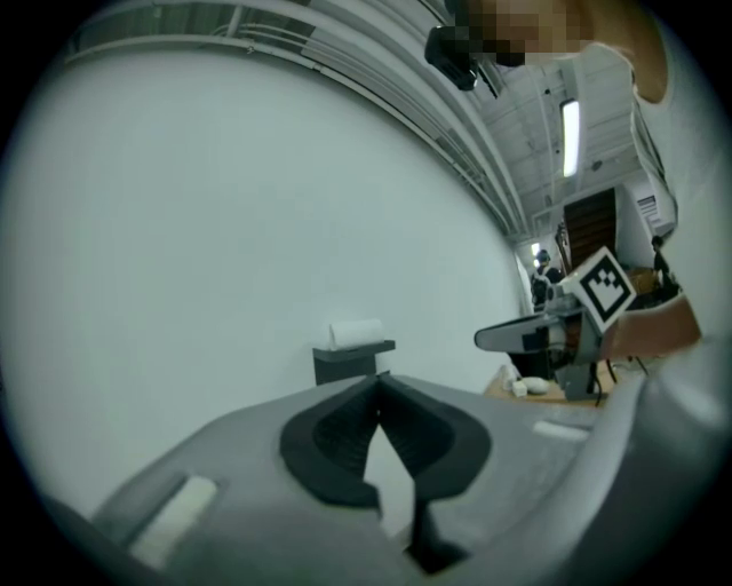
Is it the case that point (257,192) is closer to the camera than point (462,200)? (Y/N) Answer: Y.
How far from point (257,192) is the roll at (356,332)? Use a full sentence. Answer: In the real scene, the roll at (356,332) and point (257,192) are separated by 377 mm, point to point.
What's the difference between how far point (492,235) is and how far point (334,164) is from the camera? Use a full sentence. Answer: From the camera, point (492,235) is more distant than point (334,164) by 1323 mm.
Let me know the depth of the roll at (356,332). Use a full sentence. Answer: The image puts the roll at (356,332) at a depth of 323 mm.
Who's closer to the camera, point (241,197) or point (503,179)? Use a full sentence. Answer: Between point (503,179) and point (241,197), the nearer to the camera turns out to be point (241,197).
How far is point (241,197) away from point (238,239)? Use a full sentence. Answer: The Euclidean distance from point (241,197) to point (238,239) measures 106 mm.
quick q: point (238,239) under 120 mm from the cam? (Y/N) Answer: N.
what is distance between point (492,235) and point (503,179)
Use a full sentence. Answer: A straight line from point (492,235) to point (503,179) would be 691 mm long.
